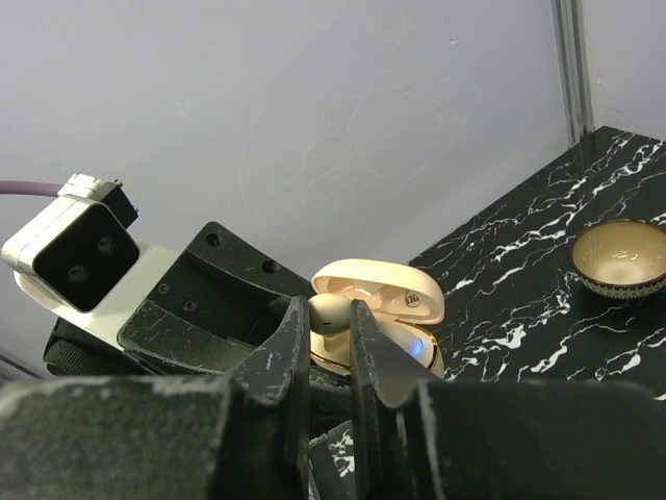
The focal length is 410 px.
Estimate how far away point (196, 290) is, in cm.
20.5
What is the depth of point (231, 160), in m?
0.58
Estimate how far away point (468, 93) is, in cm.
65.8
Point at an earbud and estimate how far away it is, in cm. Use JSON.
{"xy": [329, 307], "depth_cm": 14.0}
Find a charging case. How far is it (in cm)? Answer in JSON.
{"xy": [403, 297], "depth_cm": 14.7}
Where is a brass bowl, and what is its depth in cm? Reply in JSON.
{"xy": [618, 255], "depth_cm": 52.1}
